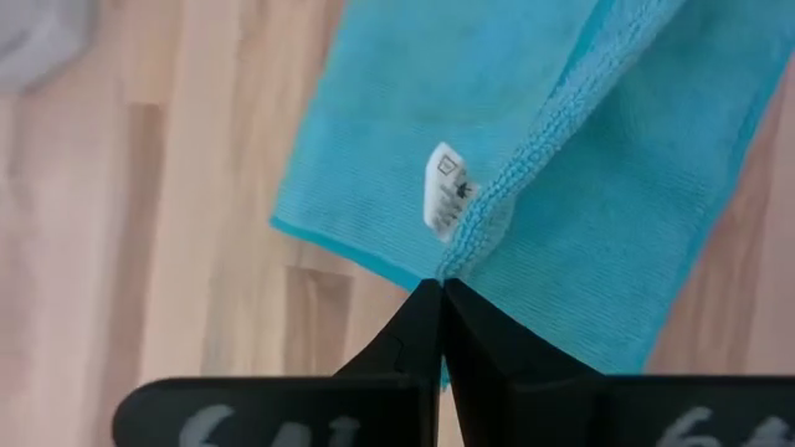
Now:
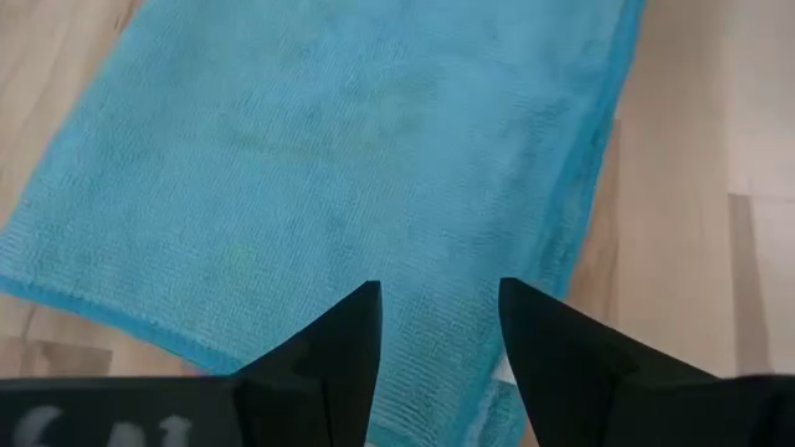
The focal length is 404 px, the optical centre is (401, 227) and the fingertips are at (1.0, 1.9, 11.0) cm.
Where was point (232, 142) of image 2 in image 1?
[419, 118]
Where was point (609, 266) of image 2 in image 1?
[757, 214]
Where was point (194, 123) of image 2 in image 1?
[390, 107]
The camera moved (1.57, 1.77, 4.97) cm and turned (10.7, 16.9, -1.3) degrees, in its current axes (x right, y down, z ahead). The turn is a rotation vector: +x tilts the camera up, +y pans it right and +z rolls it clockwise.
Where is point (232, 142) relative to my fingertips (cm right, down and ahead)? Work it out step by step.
In image 1: (419, 118)
Lens distortion: small
Corrected for the turn = (419, 118) rotated by (-10.7, -16.9, 1.3) degrees = (300, 193)
Disparity in x = 300 - 232 = 68 px
Pixels from centre = 300 - 401 = -101 px
Depth = (focal length · move right - pixels from centre · move ahead) / disparity = (404 · 1.57 - (-101) · 4.97) / 68 = (634.28 - (-501.97)) / 68 = 1136.25 / 68 = 16.7 cm
Right of the camera = (x - centre x) · depth / focal length = (232 - 401) · 16.7 / 404 = -7.0 cm
Down from the camera = (y - centre y) · depth / focal length = (142 - 227) · 16.7 / 404 = -3.5 cm
Offset = (right, down, depth) - fingertips = (-7.0, -3.5, 16.7) - (1.0, 1.9, 11.0) = (-8.0, -5.4, 5.7) cm
Between the fingers? no
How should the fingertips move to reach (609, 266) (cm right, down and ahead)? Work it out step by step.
In image 1: (757, 214)
Lens distortion: small
Corrected for the turn = (757, 214) rotated by (-10.7, -16.9, 1.3) degrees = (587, 292)
Disparity in y = 292 - 266 = 26 px
Pixels from centre = 292 - 227 = 65 px
Depth = (focal length · move down - pixels from centre · move ahead) / disparity = (404 · 1.77 - 65 · 4.97) / 26 = (715.08 - 323.05) / 26 = 392.03 / 26 = 15.1 cm
Right of the camera = (x - centre x) · depth / focal length = (609 - 401) · 15.1 / 404 = 7.8 cm
Down from the camera = (y - centre y) · depth / focal length = (266 - 227) · 15.1 / 404 = 1.5 cm
Offset = (right, down, depth) - fingertips = (7.8, 1.5, 15.1) - (1.0, 1.9, 11.0) = (6.8, -0.4, 4.1) cm
Between the fingers? no
